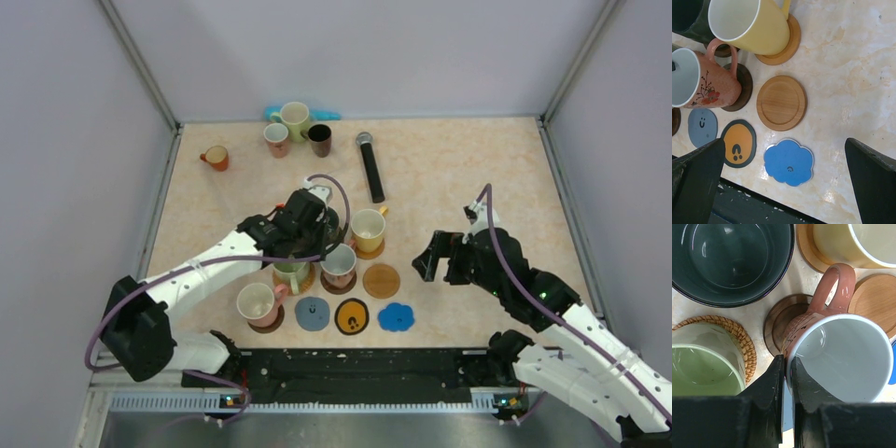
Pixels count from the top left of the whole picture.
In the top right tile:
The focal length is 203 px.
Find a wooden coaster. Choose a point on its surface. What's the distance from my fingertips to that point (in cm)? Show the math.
Where the fingertips would meet: pixel (784, 141), depth: about 14.9 cm
Wooden coaster: pixel (780, 102), depth: about 32.7 cm
Ahead = object depth - fingertip depth = 32.7 - 14.9 = 17.8 cm
Right of the fingertips: about -1.1 cm
Down from the fingertips: about -3.8 cm
Distance = sqrt(ahead^2 + right^2 + down^2) = sqrt(17.8^2 + (-1.1)^2 + (-3.8)^2) = 18.2 cm
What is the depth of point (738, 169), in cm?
36.8
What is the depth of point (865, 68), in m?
0.28
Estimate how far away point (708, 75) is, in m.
0.27
